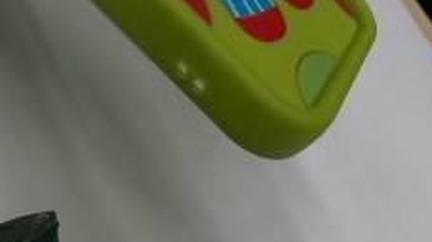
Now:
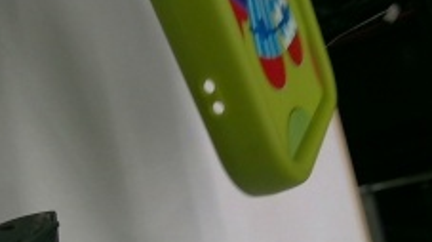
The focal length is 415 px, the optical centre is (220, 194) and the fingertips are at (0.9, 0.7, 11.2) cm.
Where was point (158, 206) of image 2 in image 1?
[239, 201]
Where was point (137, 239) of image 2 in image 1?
[222, 237]
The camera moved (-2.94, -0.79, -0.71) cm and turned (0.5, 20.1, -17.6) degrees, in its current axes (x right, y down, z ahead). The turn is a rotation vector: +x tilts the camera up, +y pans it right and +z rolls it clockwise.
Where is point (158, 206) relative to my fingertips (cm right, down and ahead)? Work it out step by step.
Same point in image 1: (239, 201)
Lens distortion: small
With the camera's turn undone = (239, 201) rotated by (-0.5, -20.1, 17.6) degrees = (88, 188)
Shift in x = 88 - 158 = -70 px
Pixels from centre = 88 - 220 = -132 px
Depth = (focal length · move right - pixels from centre · move ahead) / shift = (415 · (-2.94) - (-132) · (-0.71)) / (-70) = (-1220.1 - 93.72) / (-70) = -1313.82 / (-70) = 18.8 cm
Right of the camera = (x - centre x) · depth / focal length = (158 - 220) · 18.8 / 415 = -2.8 cm
Down from the camera = (y - centre y) · depth / focal length = (206 - 194) · 18.8 / 415 = 0.5 cm
From the fingertips = (right, down, depth) - fingertips = (-2.8, 0.5, 18.8) - (0.9, 0.7, 11.2) = (-3.7, -0.2, 7.6) cm
Would closing now pinch that exact spot? no
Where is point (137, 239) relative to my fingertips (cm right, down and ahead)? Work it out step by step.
Same point in image 1: (222, 237)
Lens distortion: small
With the camera's turn undone = (222, 237) rotated by (-0.5, -20.1, 17.6) degrees = (58, 219)
Shift in x = 58 - 137 = -79 px
Pixels from centre = 58 - 220 = -162 px
Depth = (focal length · move right - pixels from centre · move ahead) / shift = (415 · (-2.94) - (-162) · (-0.71)) / (-79) = (-1220.1 - 115.02) / (-79) = -1335.12 / (-79) = 16.9 cm
Right of the camera = (x - centre x) · depth / focal length = (137 - 220) · 16.9 / 415 = -3.4 cm
Down from the camera = (y - centre y) · depth / focal length = (239 - 194) · 16.9 / 415 = 1.8 cm
From the fingertips = (right, down, depth) - fingertips = (-3.4, 1.8, 16.9) - (0.9, 0.7, 11.2) = (-4.3, 1.1, 5.7) cm
Would closing now pinch that exact spot? no
